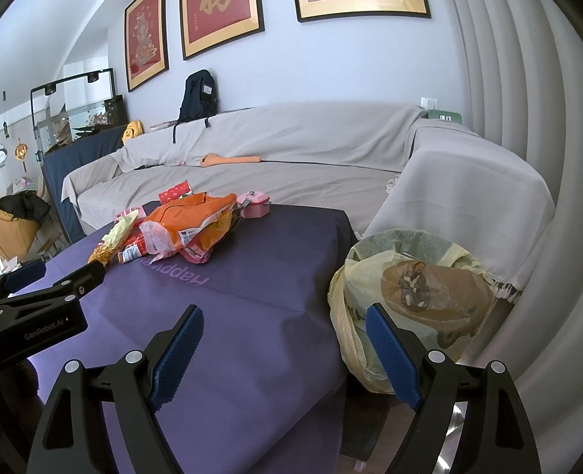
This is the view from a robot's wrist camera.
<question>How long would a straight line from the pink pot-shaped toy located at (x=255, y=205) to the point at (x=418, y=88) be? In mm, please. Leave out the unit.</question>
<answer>1043</answer>
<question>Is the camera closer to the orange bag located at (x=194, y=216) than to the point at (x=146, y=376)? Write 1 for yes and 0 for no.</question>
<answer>0</answer>
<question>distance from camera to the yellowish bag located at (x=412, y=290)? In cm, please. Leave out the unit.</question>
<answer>23.9</answer>
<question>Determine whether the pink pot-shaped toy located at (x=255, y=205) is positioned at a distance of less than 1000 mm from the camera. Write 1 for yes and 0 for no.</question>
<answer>1</answer>
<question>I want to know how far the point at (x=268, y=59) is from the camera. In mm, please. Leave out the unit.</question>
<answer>1121</answer>
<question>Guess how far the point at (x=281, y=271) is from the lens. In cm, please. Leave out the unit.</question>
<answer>30.5</answer>
